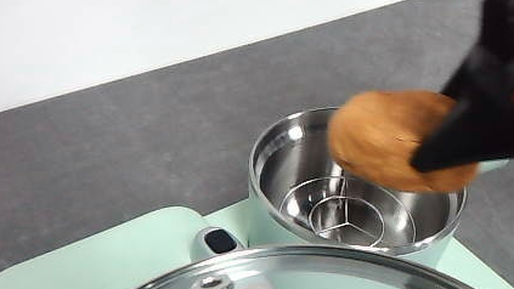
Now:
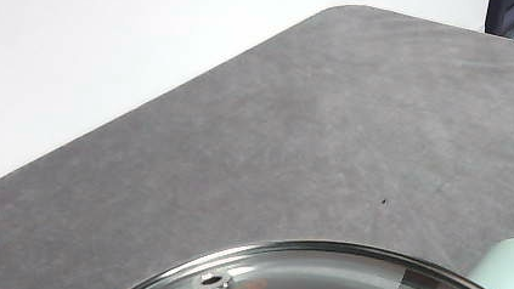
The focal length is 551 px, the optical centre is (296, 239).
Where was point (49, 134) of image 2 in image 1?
[244, 32]
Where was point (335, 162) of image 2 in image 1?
hidden
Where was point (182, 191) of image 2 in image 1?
[320, 88]
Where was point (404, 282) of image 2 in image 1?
moved
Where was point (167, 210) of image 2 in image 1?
[308, 97]
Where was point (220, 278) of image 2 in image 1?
moved
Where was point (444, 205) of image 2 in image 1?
hidden
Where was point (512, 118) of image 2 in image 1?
out of view
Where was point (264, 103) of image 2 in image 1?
[386, 46]
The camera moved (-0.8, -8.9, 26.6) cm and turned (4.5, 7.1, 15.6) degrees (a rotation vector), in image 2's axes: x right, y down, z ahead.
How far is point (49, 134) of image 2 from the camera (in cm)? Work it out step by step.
In image 1: (244, 32)
Lens distortion: small
Without the rotation = (244, 32) rotated by (-4.5, -7.1, -15.6) degrees = (128, 106)
Parallax in x = 128 - 49 = 79 px
Pixels from centre = 128 - 296 = -168 px
Depth = (focal length * move right - pixels from centre * move ahead) / parallax = (551 * (-0.8) - (-168) * 26.6) / 79 = (-440.8 - (-4468.8)) / 79 = 4028 / 79 = 51.0 cm
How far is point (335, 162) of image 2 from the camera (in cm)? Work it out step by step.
In image 1: hidden, so can't triangulate
Depth ≈ 49.7 cm
